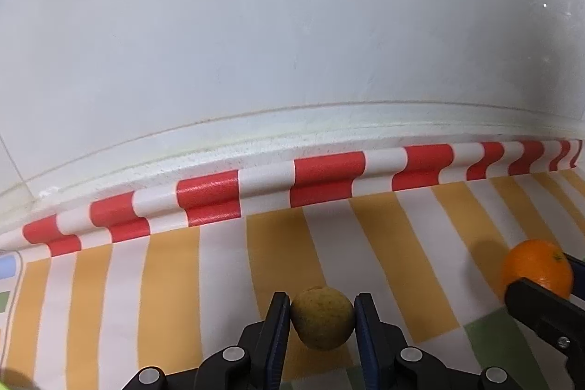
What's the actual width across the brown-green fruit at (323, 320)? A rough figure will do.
That'd be about 1 inch.
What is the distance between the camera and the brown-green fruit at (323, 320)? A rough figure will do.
4 inches or so.
